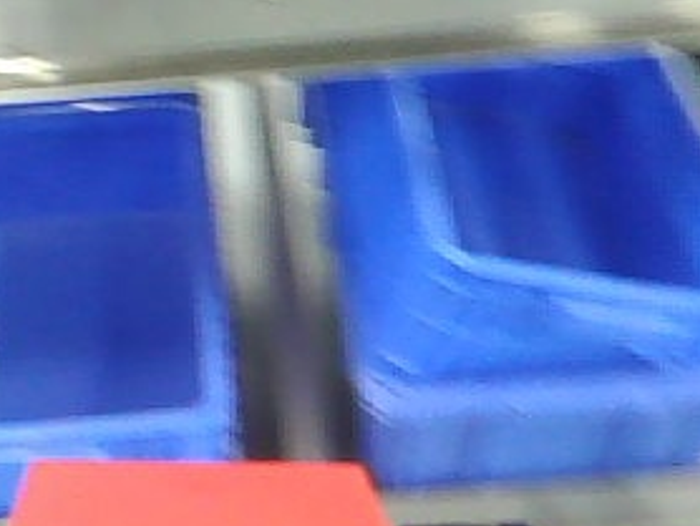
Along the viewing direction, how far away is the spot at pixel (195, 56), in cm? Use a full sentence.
The estimated depth of the spot at pixel (195, 56) from the camera is 86.0 cm.
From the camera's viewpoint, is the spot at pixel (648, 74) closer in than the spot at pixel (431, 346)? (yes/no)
no
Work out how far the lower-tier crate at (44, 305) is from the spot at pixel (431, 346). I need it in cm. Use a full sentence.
In the real scene, the lower-tier crate at (44, 305) and the spot at pixel (431, 346) are separated by 49.3 cm, point to point.
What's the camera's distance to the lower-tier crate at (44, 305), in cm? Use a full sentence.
In camera coordinates, the lower-tier crate at (44, 305) has a depth of 134.0 cm.
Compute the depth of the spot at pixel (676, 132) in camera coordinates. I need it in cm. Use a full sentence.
Relative to the camera, the spot at pixel (676, 132) sits at a depth of 121.4 cm.
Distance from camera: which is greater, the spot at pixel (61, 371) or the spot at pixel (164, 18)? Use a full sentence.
Ranking the spot at pixel (61, 371) and the spot at pixel (164, 18) by depth, the farther comes out as the spot at pixel (61, 371).
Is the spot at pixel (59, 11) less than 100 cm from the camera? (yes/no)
yes
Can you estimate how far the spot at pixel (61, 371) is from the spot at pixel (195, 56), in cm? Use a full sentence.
The spot at pixel (195, 56) and the spot at pixel (61, 371) sit about 52.1 cm from each other.
